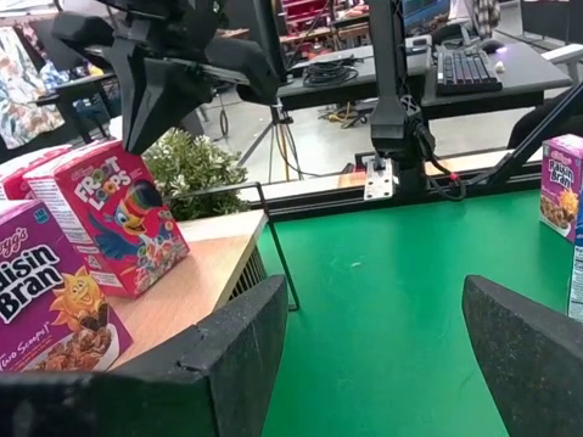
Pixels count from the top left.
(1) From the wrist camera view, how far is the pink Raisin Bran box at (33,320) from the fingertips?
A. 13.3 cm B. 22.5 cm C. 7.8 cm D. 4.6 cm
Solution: B
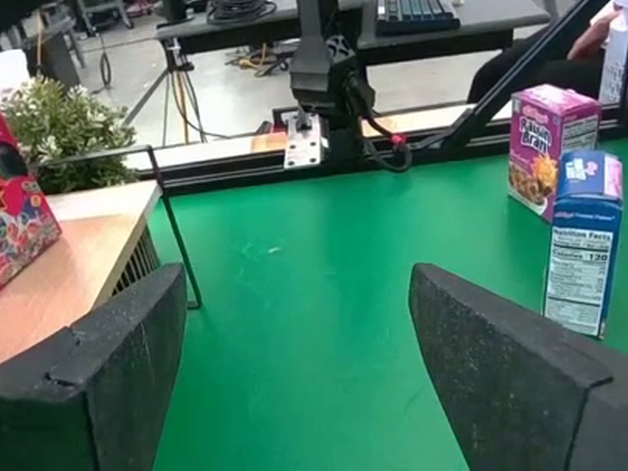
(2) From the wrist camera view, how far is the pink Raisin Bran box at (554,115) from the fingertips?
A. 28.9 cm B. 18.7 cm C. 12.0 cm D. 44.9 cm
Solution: D
